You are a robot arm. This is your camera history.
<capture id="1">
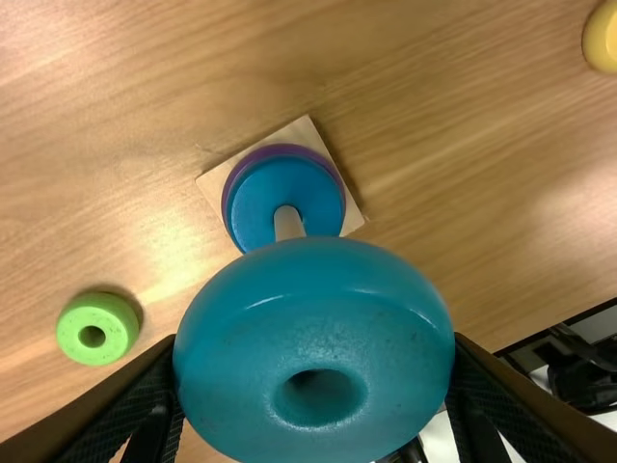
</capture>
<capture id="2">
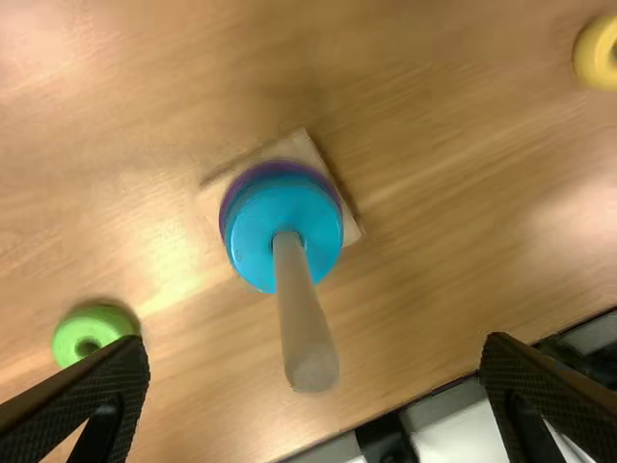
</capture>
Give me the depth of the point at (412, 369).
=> 0.326 metres.
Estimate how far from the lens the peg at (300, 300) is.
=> 0.119 metres.
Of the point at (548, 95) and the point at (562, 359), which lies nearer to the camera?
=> The point at (548, 95).
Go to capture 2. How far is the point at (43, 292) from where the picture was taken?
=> 0.265 metres.
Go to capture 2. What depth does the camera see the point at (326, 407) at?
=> 0.325 metres.
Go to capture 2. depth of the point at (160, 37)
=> 0.231 metres.
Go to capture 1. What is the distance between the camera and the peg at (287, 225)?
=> 0.186 metres.
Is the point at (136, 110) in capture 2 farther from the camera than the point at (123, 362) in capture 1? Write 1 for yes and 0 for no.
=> 0
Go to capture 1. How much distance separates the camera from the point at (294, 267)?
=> 0.071 metres.
